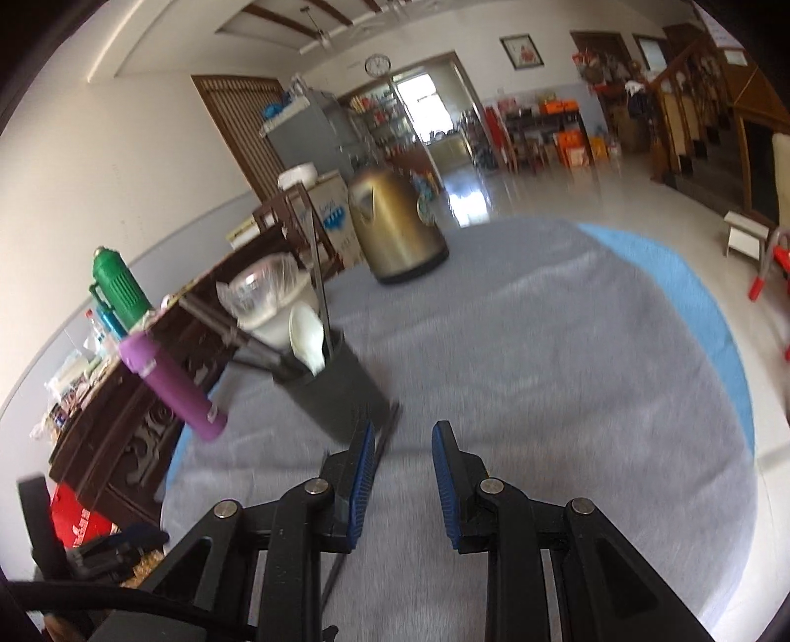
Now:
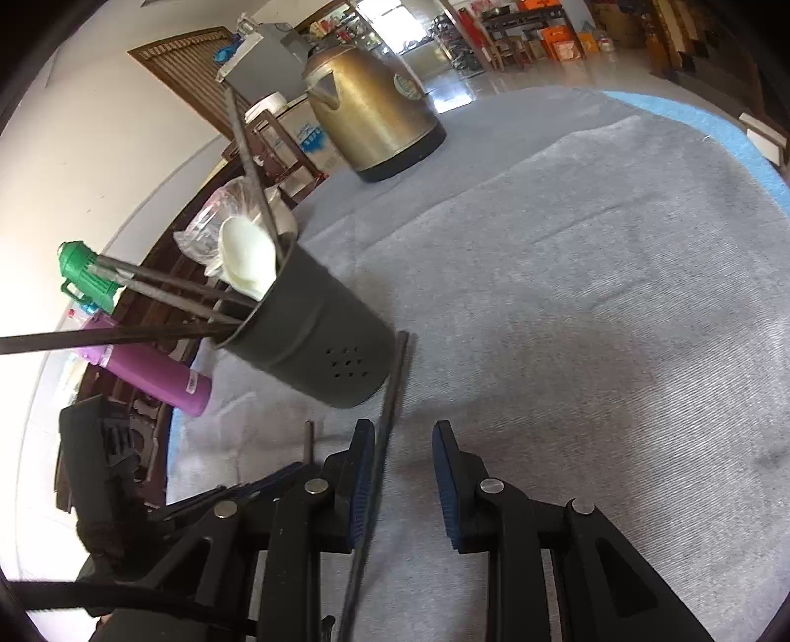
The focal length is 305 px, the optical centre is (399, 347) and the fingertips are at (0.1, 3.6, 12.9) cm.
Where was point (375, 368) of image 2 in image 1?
[375, 420]
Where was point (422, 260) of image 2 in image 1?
[414, 356]
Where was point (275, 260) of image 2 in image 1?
[322, 342]
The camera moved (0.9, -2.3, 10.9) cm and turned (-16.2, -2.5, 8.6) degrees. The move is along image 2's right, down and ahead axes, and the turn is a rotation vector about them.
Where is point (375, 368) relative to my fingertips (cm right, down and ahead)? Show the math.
In image 1: (375, 420)
Lens distortion: too large to triangulate
Estimated depth ≈ 18.9 cm
Right of the camera = (x - centre x) · depth / focal length = (375 - 399) · 18.9 / 305 = -1.5 cm
Down from the camera = (y - centre y) · depth / focal length = (368 - 347) · 18.9 / 305 = 1.3 cm
From the fingertips = (right, down, depth) - fingertips = (-1.5, 1.3, 18.9) - (0.1, 3.6, 12.9) = (-1.6, -2.3, 6.0) cm
If I closed now, would that point be between the fingertips? no
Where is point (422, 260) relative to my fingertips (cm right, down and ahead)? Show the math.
In image 1: (414, 356)
Lens distortion: small
Corrected for the turn = (414, 356) rotated by (16.2, 2.5, -8.6) degrees = (423, 265)
Disparity in y = 265 - 260 = 5 px, too small to triangulate
Estimated depth ≈ 23.9 cm
Right of the camera ≈ 1.9 cm
Down from the camera ≈ -7.1 cm
From the fingertips = (right, down, depth) - fingertips = (1.9, -7.1, 23.9) - (0.1, 3.6, 12.9) = (1.8, -10.7, 11.0) cm
If I closed now, would that point be between the fingertips? no
